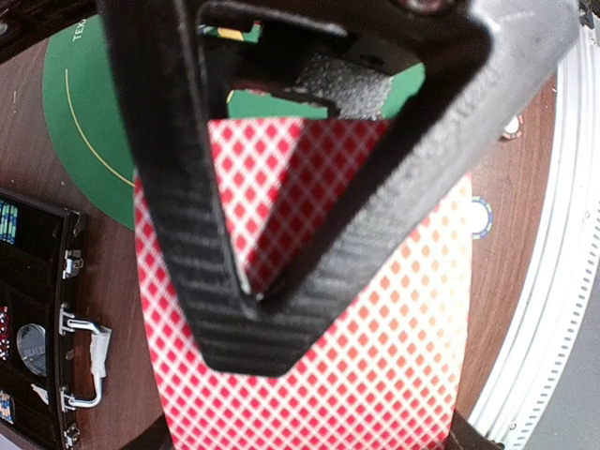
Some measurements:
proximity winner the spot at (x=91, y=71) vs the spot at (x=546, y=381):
the spot at (x=91, y=71)
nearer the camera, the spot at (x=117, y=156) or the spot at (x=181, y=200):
the spot at (x=181, y=200)
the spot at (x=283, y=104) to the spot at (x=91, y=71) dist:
20.8 cm
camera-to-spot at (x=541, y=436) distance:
29.3 cm
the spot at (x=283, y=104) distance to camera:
25.6 cm
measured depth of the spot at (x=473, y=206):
26.3 cm
